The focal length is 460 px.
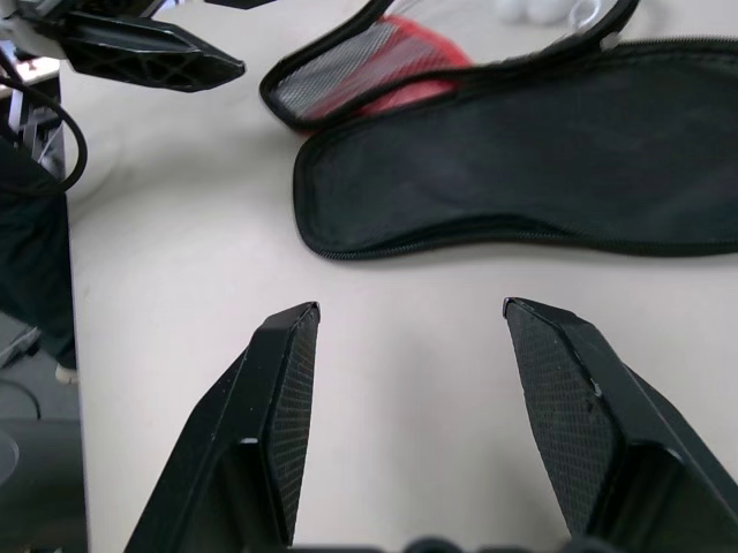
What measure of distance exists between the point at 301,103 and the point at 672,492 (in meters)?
0.296

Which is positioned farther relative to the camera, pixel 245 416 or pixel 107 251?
pixel 107 251

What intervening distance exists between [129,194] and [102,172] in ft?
0.131

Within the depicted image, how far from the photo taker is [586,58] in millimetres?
274

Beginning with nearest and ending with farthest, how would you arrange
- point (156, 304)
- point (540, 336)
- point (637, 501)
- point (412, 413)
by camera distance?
point (637, 501) → point (540, 336) → point (412, 413) → point (156, 304)

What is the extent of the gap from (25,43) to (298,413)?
225 mm

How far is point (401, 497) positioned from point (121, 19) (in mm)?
216

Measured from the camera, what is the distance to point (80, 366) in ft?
0.684

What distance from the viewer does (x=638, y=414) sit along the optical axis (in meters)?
0.062

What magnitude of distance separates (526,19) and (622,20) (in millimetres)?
82

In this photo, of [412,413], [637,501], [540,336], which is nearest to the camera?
[637,501]

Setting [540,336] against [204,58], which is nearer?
[540,336]

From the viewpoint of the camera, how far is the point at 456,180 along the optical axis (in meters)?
0.231

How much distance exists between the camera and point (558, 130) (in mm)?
244

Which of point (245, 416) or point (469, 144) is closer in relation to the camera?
point (245, 416)

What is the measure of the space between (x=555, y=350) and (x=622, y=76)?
0.255m

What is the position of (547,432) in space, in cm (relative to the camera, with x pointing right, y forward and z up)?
(3.3, 8.0, -2.8)

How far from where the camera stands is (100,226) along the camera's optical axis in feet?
0.895

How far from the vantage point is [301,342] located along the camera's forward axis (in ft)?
0.270

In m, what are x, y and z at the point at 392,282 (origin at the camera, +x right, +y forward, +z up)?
(0.013, 0.198, -0.003)

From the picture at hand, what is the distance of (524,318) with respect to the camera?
0.094 meters

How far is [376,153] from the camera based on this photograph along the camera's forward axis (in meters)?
0.257

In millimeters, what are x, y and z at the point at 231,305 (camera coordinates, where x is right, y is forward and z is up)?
(-62, 213, -14)
